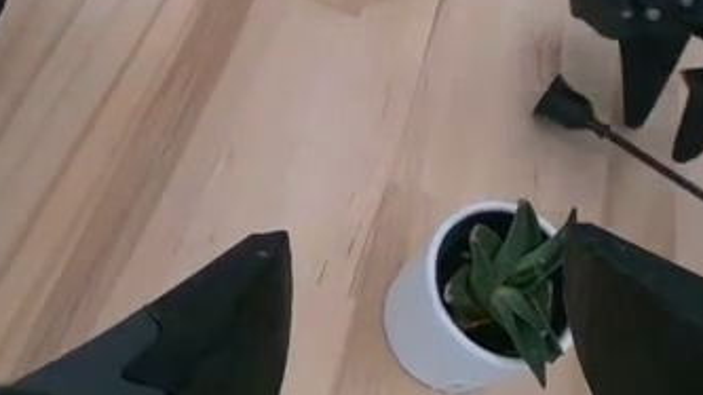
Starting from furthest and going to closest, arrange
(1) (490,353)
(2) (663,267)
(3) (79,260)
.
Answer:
(3) (79,260) → (1) (490,353) → (2) (663,267)

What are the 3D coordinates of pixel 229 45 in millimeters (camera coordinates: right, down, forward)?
(-72, -90, 400)

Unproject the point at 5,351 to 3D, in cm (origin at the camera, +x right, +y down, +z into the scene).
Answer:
(-15.2, 6.7, 30.9)

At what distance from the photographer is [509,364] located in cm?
29.0

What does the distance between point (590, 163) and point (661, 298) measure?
37.5 cm

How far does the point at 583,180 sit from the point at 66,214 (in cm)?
29.8

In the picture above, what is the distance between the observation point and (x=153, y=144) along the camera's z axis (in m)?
0.364

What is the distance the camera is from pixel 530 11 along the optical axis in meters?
0.473

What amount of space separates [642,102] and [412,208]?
6.56 inches

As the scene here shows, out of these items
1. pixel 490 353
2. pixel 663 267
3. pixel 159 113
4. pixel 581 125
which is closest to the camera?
pixel 663 267

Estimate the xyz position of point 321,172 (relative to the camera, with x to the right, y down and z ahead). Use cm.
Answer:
(-1.6, -1.5, 38.3)

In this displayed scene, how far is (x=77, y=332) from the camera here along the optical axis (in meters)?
0.320

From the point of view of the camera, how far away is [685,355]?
0.074 metres

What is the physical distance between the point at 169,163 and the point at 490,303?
181 millimetres

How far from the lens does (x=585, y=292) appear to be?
9.8 cm

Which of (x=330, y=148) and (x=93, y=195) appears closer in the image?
(x=93, y=195)

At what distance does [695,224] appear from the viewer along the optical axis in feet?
1.419

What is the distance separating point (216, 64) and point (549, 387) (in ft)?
0.839

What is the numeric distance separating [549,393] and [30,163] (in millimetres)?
291

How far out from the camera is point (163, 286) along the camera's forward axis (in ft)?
1.108

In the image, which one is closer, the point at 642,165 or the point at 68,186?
the point at 68,186

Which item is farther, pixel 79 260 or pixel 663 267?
pixel 79 260

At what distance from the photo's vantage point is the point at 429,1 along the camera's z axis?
45.3cm
